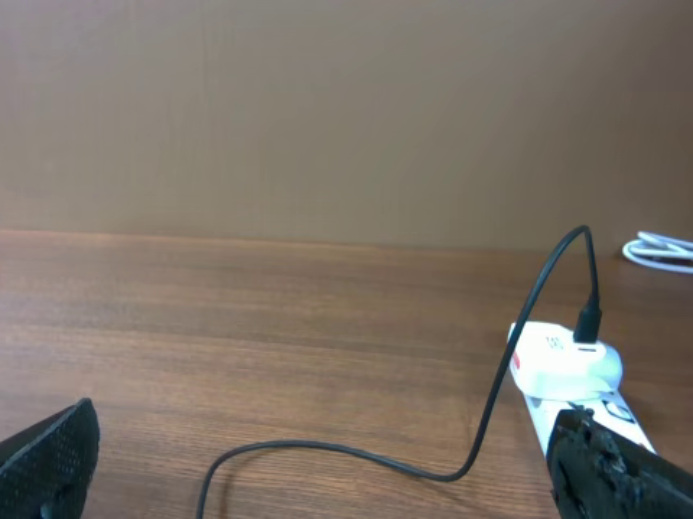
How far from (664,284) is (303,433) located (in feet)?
1.543

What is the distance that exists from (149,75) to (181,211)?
179 millimetres

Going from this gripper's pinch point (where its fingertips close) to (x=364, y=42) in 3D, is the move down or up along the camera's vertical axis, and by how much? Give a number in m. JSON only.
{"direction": "up", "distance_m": 0.283}

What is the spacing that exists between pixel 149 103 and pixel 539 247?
54.2 cm

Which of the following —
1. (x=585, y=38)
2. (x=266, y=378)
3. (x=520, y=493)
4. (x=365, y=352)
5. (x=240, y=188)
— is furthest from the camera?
(x=240, y=188)

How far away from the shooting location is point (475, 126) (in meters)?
0.569

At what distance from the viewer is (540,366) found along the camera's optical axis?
0.335m

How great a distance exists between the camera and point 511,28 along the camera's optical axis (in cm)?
52.1

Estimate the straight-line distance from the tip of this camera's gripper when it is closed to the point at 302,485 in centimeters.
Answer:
23.2

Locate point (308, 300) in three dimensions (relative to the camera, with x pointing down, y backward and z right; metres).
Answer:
(0.045, -0.507, -0.042)

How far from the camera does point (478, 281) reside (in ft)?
1.823

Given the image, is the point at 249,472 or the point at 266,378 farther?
the point at 266,378

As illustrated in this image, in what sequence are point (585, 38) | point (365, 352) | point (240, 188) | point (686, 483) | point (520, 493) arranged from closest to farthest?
1. point (686, 483)
2. point (520, 493)
3. point (365, 352)
4. point (585, 38)
5. point (240, 188)

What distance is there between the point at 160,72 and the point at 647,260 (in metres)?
0.658

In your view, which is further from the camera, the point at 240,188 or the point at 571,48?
the point at 240,188

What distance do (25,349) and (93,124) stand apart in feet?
1.055

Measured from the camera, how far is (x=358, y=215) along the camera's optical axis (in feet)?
2.066

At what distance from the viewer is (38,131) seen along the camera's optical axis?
1.995 ft

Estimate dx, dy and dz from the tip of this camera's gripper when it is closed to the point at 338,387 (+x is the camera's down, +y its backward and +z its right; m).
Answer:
(0.070, -0.288, -0.002)

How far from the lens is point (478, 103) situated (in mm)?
558

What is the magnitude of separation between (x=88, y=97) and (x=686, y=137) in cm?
73.2

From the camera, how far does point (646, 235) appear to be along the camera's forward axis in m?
0.614

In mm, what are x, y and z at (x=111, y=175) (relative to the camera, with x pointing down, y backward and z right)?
(-116, -628, -324)

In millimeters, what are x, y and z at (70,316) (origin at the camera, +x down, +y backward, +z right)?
(59, -465, -284)

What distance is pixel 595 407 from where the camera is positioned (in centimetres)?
33.2

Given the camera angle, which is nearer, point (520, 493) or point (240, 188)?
point (520, 493)

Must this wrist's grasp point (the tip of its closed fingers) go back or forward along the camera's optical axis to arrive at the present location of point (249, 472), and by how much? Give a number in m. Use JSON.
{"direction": "forward", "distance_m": 0.211}
